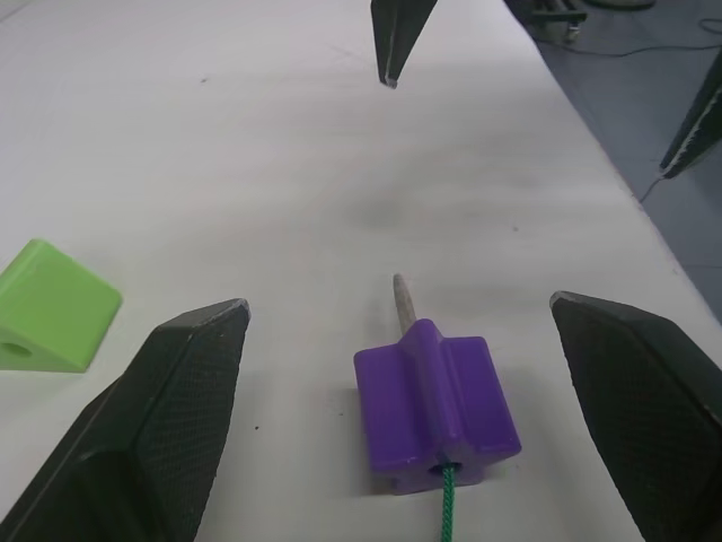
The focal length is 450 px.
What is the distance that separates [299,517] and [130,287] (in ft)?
0.326

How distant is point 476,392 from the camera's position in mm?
98

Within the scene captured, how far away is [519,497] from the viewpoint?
0.101 m

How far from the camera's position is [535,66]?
0.866 feet

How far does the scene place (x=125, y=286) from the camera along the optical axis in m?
0.156

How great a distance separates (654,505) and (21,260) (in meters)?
0.159

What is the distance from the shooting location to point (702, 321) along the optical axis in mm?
135

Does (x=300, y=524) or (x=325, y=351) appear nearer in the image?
(x=300, y=524)

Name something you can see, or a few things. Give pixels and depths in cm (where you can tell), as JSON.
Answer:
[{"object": "ridged purple block", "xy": [437, 404], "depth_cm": 9.1}, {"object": "thin green lace", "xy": [448, 508]}, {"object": "smooth table", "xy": [226, 168]}]

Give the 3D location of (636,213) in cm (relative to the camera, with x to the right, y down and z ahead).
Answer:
(10.7, -2.2, 17.1)

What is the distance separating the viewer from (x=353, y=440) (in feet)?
0.377

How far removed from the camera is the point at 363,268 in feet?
0.508

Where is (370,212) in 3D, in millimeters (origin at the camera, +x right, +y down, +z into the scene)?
(4, -22, 175)

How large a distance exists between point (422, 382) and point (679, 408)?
0.048 m

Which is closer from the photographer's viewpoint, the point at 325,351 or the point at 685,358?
the point at 685,358

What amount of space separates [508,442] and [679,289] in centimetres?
9.7

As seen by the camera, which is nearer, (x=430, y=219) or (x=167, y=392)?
(x=167, y=392)

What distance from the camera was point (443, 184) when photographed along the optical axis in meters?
0.186
